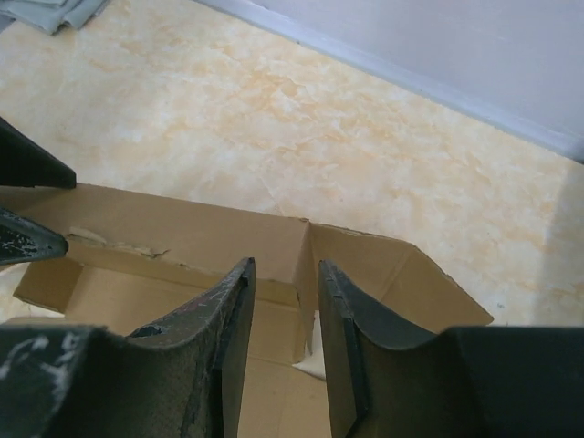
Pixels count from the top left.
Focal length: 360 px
Identify the one closer to the camera: the spot at pixel 371,275 or the spot at pixel 343,140. Return JSON. -> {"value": "spot at pixel 371,275"}
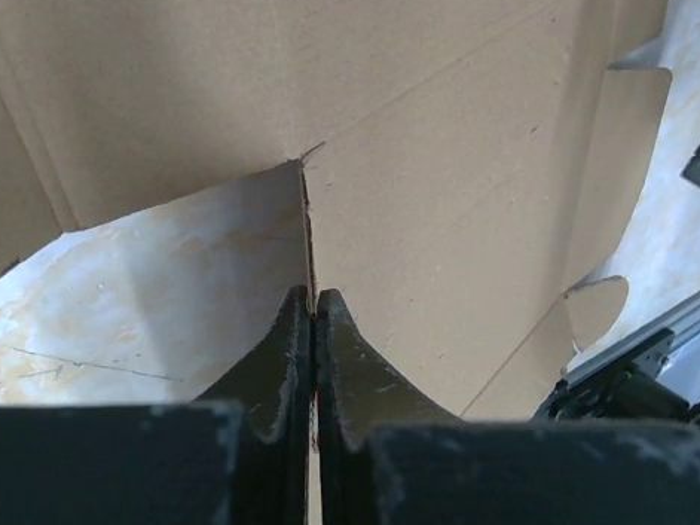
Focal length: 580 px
Identify the one closer to the camera: the spot at pixel 587,54 or the spot at pixel 644,89. Return JSON. -> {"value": "spot at pixel 587,54"}
